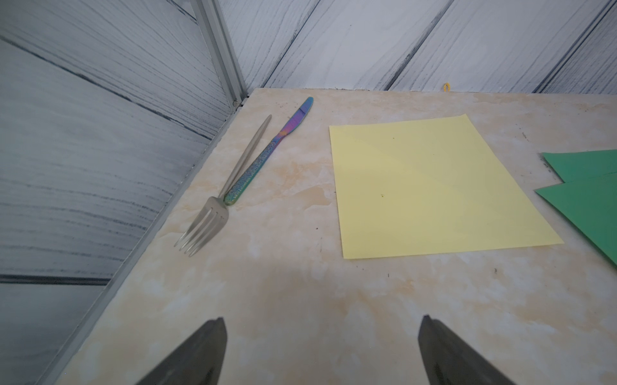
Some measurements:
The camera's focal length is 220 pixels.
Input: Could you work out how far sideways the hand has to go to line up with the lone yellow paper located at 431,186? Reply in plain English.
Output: Relative to the jaws, the side-to-side position of the lone yellow paper located at 431,186 is 12.1 cm right.
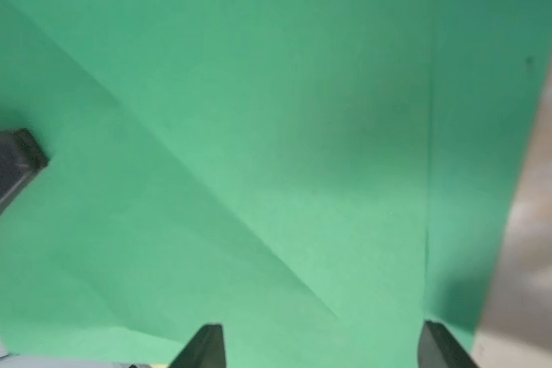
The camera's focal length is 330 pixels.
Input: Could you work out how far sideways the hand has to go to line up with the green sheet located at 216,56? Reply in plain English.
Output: Relative to the jaws, the side-to-side position of the green sheet located at 216,56 is 3.1 cm left.
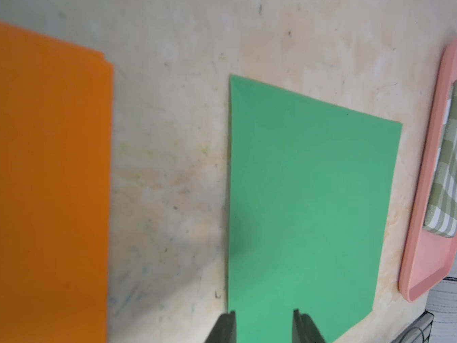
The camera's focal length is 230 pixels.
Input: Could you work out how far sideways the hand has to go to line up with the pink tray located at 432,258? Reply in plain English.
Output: Relative to the jaws, the side-to-side position of the pink tray located at 432,258 is 26.3 cm right.
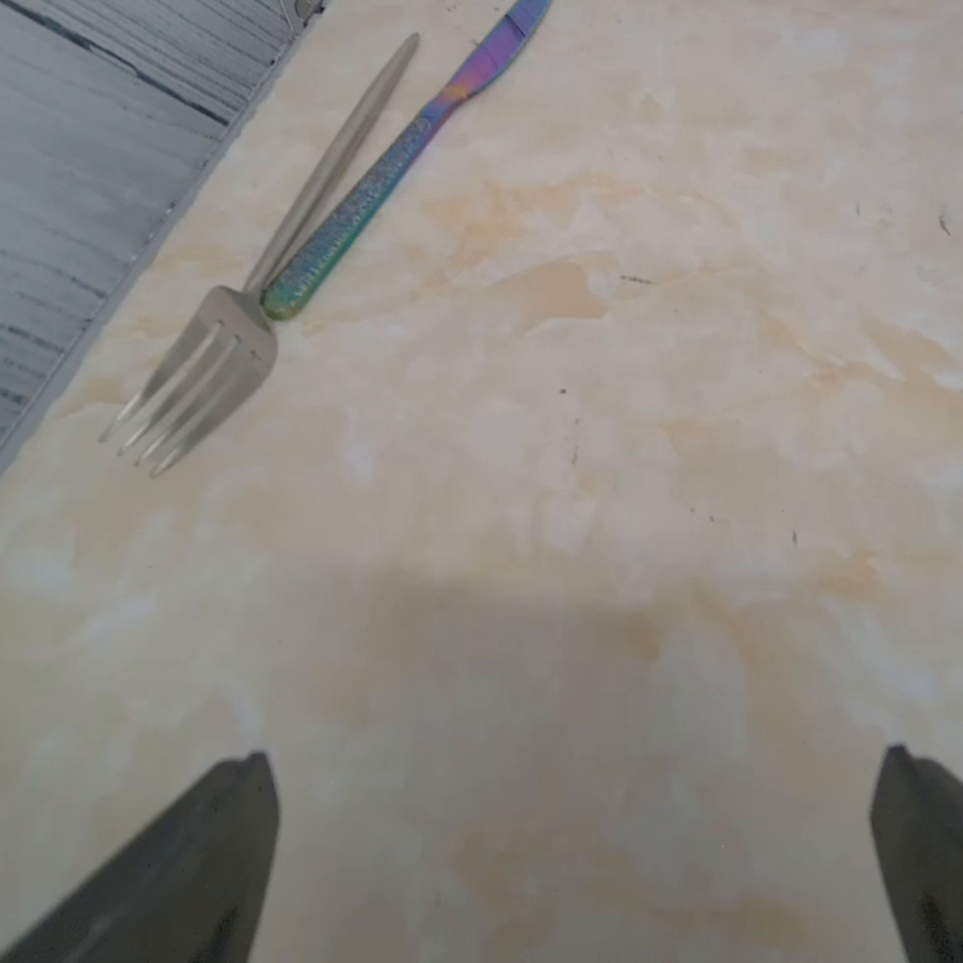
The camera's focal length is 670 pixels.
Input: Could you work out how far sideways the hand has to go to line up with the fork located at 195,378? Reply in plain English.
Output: Relative to the jaws, the side-to-side position of the fork located at 195,378 is 10.3 cm left.
